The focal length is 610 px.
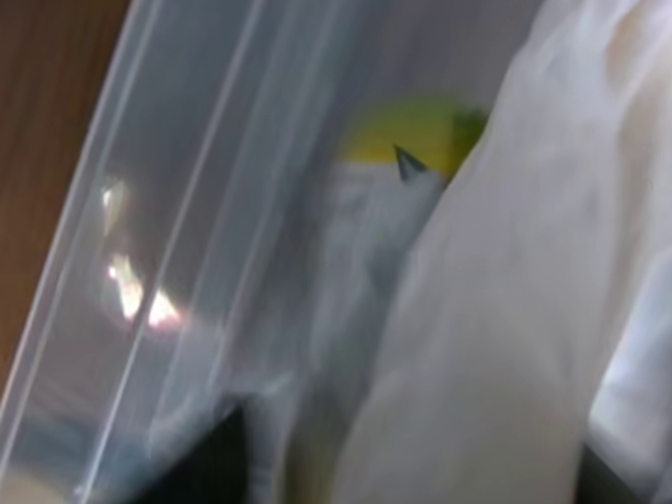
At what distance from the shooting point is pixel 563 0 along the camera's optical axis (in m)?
0.176

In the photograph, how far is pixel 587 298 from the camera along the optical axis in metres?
0.183

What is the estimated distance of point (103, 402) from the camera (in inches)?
8.96

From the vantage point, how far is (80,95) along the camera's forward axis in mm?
221

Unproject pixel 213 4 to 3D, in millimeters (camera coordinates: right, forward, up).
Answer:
(-39, 193, 79)

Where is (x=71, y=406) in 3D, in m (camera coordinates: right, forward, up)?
(-0.096, 0.232, -0.057)

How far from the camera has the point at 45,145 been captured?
0.743 feet

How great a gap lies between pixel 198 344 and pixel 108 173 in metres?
0.069

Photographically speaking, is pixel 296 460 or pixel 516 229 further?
pixel 296 460

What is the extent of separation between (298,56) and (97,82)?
77mm

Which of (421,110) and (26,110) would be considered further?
(26,110)

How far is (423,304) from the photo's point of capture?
7.02 inches

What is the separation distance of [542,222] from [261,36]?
10.5 centimetres

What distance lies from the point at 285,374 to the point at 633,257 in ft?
0.391

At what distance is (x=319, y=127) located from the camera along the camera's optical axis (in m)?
0.197

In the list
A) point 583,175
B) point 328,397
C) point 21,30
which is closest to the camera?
point 583,175

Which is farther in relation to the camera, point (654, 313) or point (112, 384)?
point (112, 384)

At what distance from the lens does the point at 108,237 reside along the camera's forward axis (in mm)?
222

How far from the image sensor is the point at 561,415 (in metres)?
0.187

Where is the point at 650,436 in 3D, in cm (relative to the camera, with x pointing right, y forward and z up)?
(10.4, 19.3, -6.1)

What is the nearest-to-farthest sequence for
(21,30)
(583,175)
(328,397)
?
(583,175) → (328,397) → (21,30)

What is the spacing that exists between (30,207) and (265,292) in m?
0.097
